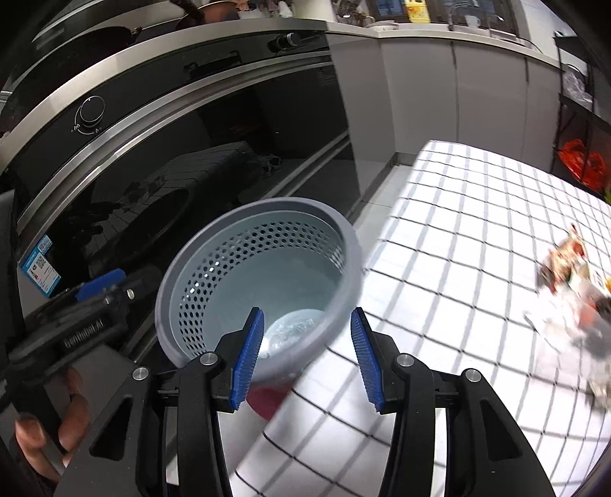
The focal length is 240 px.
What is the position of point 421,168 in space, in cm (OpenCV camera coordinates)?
(20.1, -16.3, 35.6)

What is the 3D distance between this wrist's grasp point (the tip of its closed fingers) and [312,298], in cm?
34.0

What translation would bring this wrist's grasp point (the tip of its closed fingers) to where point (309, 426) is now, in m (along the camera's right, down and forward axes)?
(0.001, 0.094, 0.022)

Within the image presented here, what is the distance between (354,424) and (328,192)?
2.219ft

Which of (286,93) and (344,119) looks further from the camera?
(344,119)

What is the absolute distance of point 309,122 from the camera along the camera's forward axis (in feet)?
1.82

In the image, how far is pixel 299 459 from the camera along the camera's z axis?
132 mm

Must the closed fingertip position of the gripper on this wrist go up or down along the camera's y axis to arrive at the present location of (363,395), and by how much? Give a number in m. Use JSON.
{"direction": "down", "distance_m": 0.069}

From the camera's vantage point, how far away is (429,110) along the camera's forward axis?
0.86 meters

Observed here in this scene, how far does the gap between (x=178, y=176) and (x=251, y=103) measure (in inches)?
8.62

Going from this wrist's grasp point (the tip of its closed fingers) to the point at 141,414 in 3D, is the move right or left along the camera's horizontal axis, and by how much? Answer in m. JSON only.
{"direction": "left", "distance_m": 0.050}

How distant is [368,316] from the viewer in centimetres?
20.7

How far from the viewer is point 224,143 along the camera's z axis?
0.39 m

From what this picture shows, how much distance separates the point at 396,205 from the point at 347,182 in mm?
547

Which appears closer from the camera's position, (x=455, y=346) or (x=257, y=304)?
(x=455, y=346)

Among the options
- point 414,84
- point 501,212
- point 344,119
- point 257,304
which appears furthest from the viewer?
point 414,84

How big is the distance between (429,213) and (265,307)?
34.8cm

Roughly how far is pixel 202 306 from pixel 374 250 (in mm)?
271

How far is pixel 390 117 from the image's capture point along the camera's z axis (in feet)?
3.22

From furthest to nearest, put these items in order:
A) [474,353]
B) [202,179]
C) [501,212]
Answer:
1. [202,179]
2. [501,212]
3. [474,353]

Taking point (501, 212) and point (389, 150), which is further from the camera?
point (389, 150)

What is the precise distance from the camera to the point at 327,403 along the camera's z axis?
162 millimetres

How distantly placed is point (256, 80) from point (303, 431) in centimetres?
57.7

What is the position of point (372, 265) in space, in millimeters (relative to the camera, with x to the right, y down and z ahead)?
(70, 4, 245)

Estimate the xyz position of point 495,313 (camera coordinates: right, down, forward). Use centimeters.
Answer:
(17.9, 5.0, 16.7)

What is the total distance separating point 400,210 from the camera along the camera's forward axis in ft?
0.97

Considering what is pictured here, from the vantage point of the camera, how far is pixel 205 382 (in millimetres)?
63
